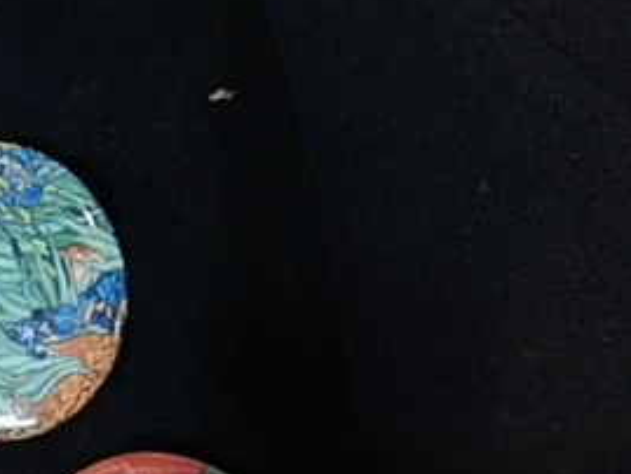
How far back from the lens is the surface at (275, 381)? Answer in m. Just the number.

0.106

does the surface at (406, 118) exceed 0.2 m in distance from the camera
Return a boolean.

False

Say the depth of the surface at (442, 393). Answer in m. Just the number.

0.102

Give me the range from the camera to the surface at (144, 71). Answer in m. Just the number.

0.112

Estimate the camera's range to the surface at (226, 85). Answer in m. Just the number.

0.111

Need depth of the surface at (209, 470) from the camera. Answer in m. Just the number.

0.101

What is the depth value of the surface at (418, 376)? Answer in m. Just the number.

0.103

